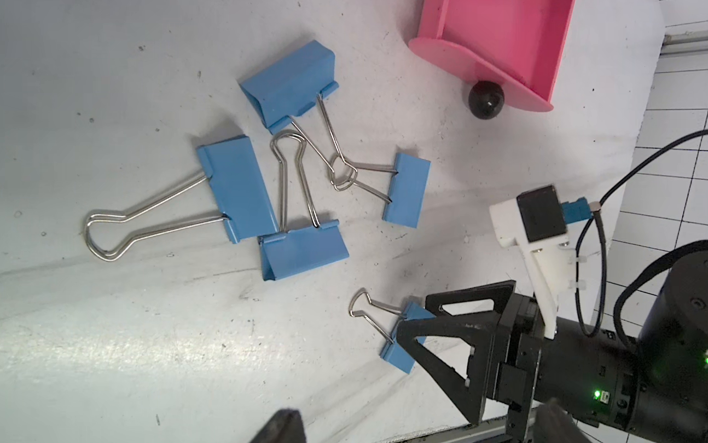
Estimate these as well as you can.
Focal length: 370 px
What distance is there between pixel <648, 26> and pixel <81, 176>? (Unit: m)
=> 0.843
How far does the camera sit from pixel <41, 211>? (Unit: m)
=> 0.173
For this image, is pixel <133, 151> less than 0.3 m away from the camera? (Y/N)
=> Y
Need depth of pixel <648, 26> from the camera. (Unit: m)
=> 0.600
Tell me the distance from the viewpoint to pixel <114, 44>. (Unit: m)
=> 0.175
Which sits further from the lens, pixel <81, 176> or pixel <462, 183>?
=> pixel <462, 183>
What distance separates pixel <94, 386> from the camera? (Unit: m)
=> 0.197
